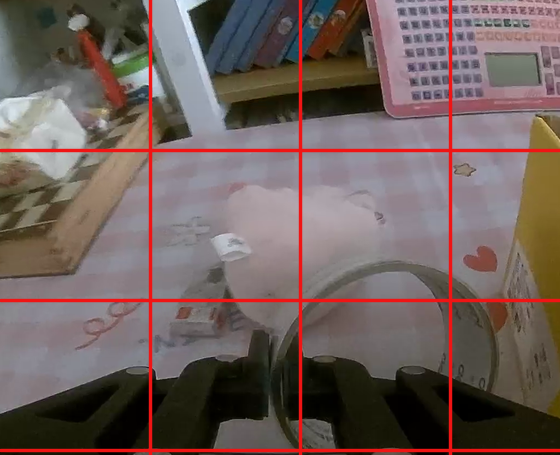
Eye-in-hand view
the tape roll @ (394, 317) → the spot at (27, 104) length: 42.7 centimeters
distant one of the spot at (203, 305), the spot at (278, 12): The spot at (278, 12)
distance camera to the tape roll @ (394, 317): 23.6 centimeters
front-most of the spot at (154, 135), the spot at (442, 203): The spot at (442, 203)
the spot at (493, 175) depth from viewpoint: 31.9 centimeters
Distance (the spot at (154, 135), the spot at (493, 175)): 40.4 centimeters
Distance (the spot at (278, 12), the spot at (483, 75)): 26.2 centimeters
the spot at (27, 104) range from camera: 38.1 centimeters
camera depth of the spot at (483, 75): 39.2 centimeters
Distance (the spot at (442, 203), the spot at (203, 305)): 19.7 centimeters
